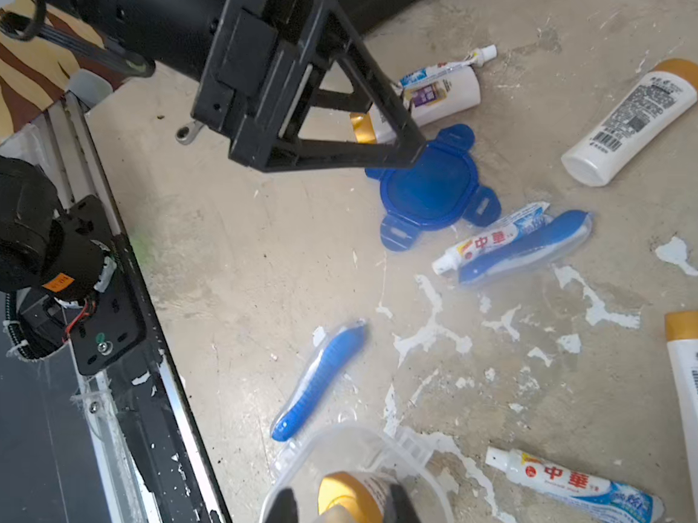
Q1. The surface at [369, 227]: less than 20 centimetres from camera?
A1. no

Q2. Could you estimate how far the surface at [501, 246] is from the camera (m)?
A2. Approximately 0.325 metres.

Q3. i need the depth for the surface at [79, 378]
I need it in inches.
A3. The depth is 15.1 inches.

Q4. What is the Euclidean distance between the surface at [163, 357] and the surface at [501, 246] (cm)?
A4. Around 31.3 centimetres, point to point.

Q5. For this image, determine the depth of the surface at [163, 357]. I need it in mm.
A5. 375 millimetres.

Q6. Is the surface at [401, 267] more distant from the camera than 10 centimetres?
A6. yes

